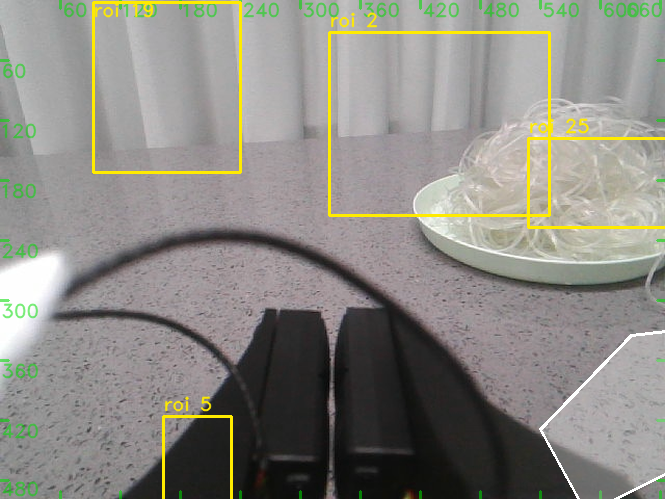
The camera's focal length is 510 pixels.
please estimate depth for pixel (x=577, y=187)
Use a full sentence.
From the lens, pixel (x=577, y=187) is about 31.5 cm away.
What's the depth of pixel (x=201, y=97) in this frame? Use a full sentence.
The camera sees pixel (x=201, y=97) at a depth of 71.2 cm.
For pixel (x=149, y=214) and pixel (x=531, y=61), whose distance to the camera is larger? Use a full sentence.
As for pixel (x=149, y=214) and pixel (x=531, y=61), the farther away is pixel (x=531, y=61).
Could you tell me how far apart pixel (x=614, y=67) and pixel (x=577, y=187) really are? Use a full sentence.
The distance separating pixel (x=614, y=67) and pixel (x=577, y=187) is roughly 49.4 cm.
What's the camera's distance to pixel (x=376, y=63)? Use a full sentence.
From the viewpoint of this photo, pixel (x=376, y=63) is 67.4 cm away.
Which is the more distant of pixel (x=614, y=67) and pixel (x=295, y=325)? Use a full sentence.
Comparing pixel (x=295, y=325) and pixel (x=614, y=67), the more distant object is pixel (x=614, y=67).
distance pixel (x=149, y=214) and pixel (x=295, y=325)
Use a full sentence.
Measured point to point, pixel (x=149, y=214) and pixel (x=295, y=325) are 38.6 cm apart.
